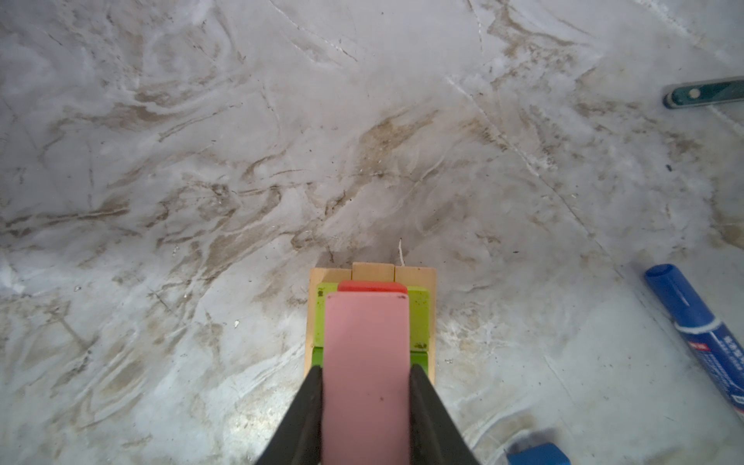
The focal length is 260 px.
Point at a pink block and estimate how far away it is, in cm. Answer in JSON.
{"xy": [365, 430], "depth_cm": 8.3}
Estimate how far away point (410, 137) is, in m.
0.17
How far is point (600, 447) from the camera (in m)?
0.16
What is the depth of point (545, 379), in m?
0.16
